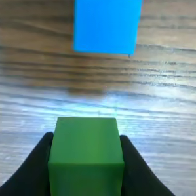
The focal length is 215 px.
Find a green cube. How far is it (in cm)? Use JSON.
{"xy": [86, 162], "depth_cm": 7.4}
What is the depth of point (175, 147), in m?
0.138
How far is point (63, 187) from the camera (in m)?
0.078
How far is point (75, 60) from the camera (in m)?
0.113
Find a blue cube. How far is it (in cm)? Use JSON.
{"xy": [107, 20], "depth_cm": 8.0}
